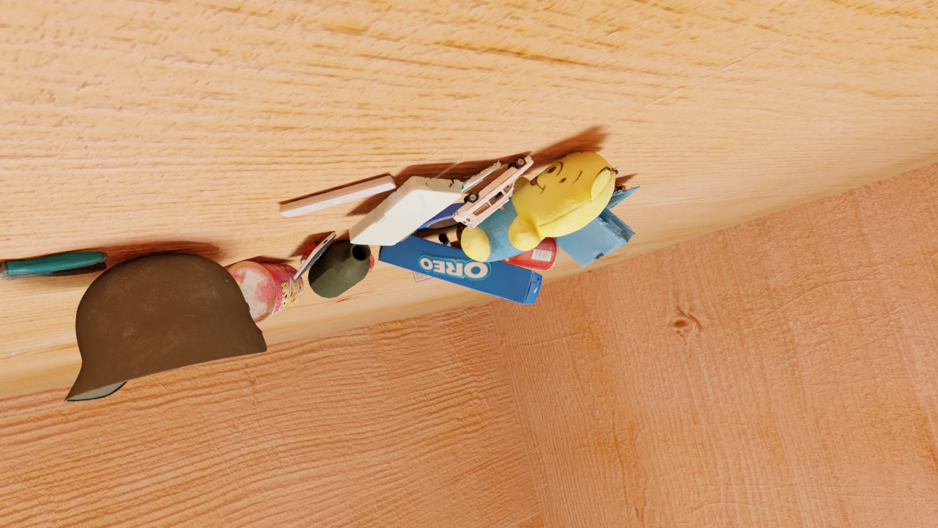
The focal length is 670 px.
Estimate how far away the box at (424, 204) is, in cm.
83.7
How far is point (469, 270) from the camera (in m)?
1.06
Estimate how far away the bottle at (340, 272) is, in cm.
106.0
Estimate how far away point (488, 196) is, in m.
0.78
